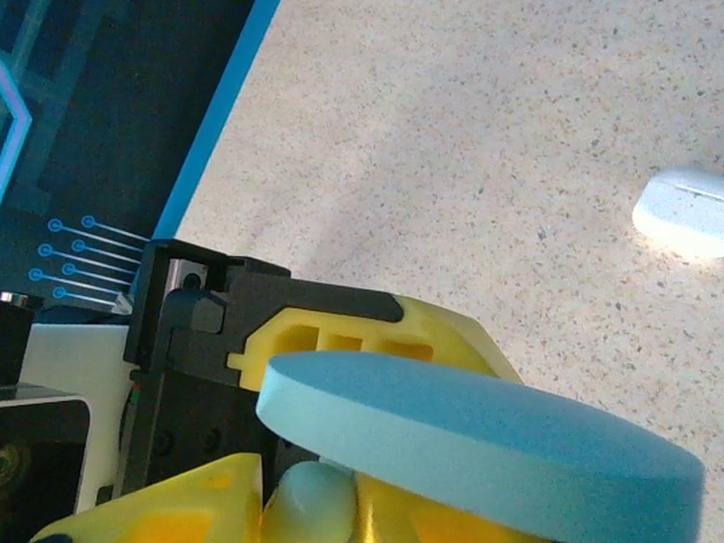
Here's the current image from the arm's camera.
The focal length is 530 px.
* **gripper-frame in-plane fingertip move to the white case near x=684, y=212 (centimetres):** right: 22.2, then down: 2.4
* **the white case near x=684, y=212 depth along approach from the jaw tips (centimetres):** 22.3
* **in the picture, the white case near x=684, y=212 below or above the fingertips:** above
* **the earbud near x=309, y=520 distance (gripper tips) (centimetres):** 1.5
